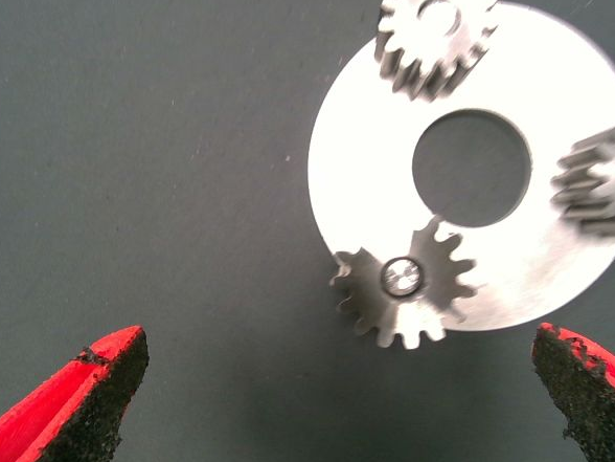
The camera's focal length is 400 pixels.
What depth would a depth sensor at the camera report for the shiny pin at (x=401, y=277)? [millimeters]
151 mm

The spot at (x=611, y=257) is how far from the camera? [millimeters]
170 mm

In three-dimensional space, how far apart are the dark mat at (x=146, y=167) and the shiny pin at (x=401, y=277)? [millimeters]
130 mm

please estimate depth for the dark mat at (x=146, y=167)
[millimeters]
195 mm

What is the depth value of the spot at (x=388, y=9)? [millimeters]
149 mm

